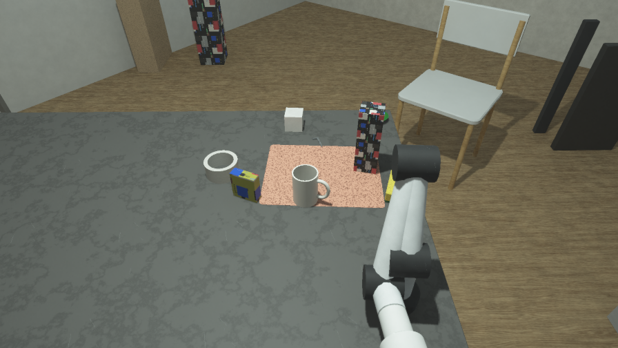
### How much farther off is the spot at column 21, row 167 than the mug located at column 307, row 188?
17.9 centimetres

### Camera distance of the spot at column 219, row 175?
107.4 centimetres

### How far off is the box located at column 369, row 136 from the mug located at column 307, row 188?
23.4 centimetres

### Check: the spot at column 324, row 206 nearer than 200 centimetres to camera?
Yes

### If I'm looking through this camera, how far away is the box located at column 369, row 136?
104.4 centimetres

### The spot at column 390, row 296 or the spot at column 219, row 194: which one is nearer the camera?
The spot at column 390, row 296

